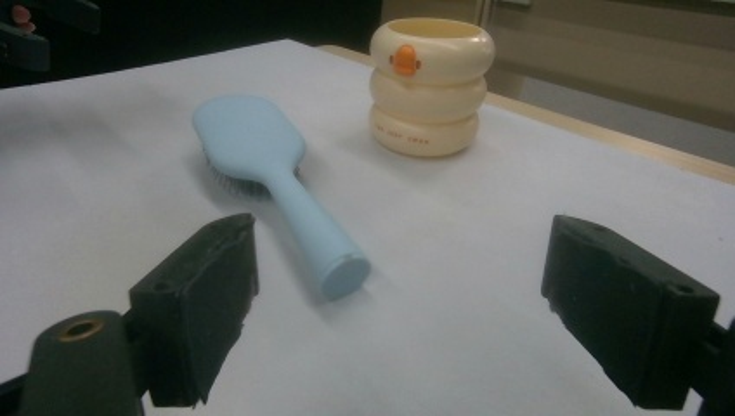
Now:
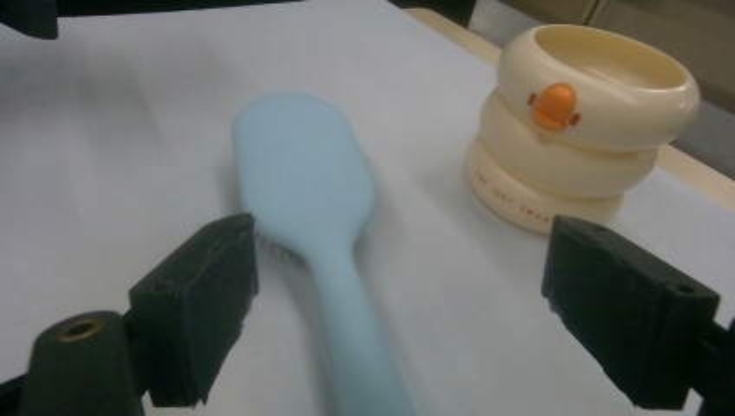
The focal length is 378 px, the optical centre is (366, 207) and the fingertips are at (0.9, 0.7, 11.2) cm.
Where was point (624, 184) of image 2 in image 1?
[471, 106]
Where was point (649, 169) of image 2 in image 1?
[483, 95]
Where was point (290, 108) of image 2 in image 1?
[232, 101]
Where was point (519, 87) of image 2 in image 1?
[383, 55]
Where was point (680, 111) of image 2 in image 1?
[485, 52]
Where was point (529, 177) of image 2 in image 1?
[408, 115]
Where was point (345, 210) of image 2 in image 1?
[284, 150]
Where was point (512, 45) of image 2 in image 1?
[376, 34]
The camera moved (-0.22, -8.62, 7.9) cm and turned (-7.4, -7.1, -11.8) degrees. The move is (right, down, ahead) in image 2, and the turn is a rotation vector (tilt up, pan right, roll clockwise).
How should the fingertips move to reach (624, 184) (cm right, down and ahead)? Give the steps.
In image 1: (471, 106)
Lens distortion: small
Without the rotation = (471, 106) rotated by (7.4, 7.1, 11.8) degrees = (555, 77)
Disparity in y = 77 - 184 = -107 px
Pixels from centre = 77 - 207 = -130 px
Depth = (focal length * move down - pixels from centre * move ahead) / disparity = (378 * (-8.62) - (-130) * 7.9) / (-107) = (-3258.36 - (-1027)) / (-107) = -2231.36 / (-107) = 20.9 cm
Right of the camera = (x - centre x) * depth / focal length = (624 - 366) * 20.9 / 378 = 14.3 cm
Down from the camera = (y - centre y) * depth / focal length = (184 - 207) * 20.9 / 378 = -1.3 cm
From the fingertips = (right, down, depth) - fingertips = (14.3, -1.3, 20.9) - (0.9, 0.7, 11.2) = (13.4, -2.0, 9.7) cm
Between the fingers? no
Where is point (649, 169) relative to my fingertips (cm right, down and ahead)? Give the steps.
In image 1: (483, 95)
Lens distortion: small
Without the rotation = (483, 95) rotated by (7.4, 7.1, 11.8) degrees = (572, 67)
Disparity in y = 67 - 169 = -102 px
Pixels from centre = 67 - 207 = -140 px
Depth = (focal length * move down - pixels from centre * move ahead) / disparity = (378 * (-8.62) - (-140) * 7.9) / (-102) = (-3258.36 - (-1106)) / (-102) = -2152.36 / (-102) = 21.1 cm
Right of the camera = (x - centre x) * depth / focal length = (649 - 366) * 21.1 / 378 = 15.8 cm
Down from the camera = (y - centre y) * depth / focal length = (169 - 207) * 21.1 / 378 = -2.1 cm
From the fingertips = (right, down, depth) - fingertips = (15.8, -2.1, 21.1) - (0.9, 0.7, 11.2) = (14.9, -2.8, 9.9) cm
Between the fingers? no
